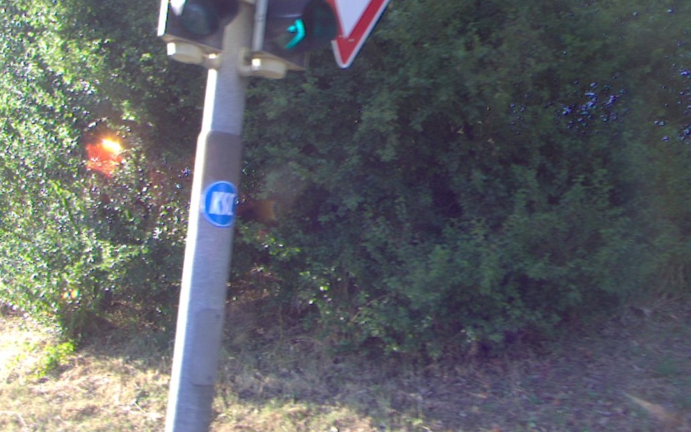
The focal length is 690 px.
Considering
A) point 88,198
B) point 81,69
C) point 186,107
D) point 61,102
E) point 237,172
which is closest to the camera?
point 237,172

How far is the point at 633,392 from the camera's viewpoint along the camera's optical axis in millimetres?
4631

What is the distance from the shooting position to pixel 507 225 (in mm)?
5833

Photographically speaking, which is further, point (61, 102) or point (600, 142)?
point (61, 102)

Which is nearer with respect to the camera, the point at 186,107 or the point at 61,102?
the point at 186,107

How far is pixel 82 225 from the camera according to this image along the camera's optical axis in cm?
657

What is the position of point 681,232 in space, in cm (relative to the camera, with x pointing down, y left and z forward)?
(14, -305, 617)

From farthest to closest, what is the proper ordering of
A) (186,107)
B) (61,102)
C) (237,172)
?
(61,102) → (186,107) → (237,172)

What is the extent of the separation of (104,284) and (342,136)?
258cm

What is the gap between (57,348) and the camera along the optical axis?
21.2ft

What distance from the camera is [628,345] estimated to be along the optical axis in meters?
5.38

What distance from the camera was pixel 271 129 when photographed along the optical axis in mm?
6234

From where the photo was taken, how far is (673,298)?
248 inches

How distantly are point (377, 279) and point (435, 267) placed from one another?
152 cm

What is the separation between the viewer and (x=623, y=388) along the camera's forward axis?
4.73 m

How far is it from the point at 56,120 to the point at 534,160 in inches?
176

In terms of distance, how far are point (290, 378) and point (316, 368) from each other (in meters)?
0.24

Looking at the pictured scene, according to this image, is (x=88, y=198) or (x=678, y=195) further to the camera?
(x=88, y=198)

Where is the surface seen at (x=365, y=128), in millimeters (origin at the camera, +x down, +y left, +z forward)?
(-632, -156, 5317)

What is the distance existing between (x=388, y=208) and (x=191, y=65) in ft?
10.0

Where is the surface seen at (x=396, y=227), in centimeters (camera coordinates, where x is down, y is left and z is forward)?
(10, -47, 635)

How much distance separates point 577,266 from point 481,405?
4.12 ft

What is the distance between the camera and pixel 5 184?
867cm
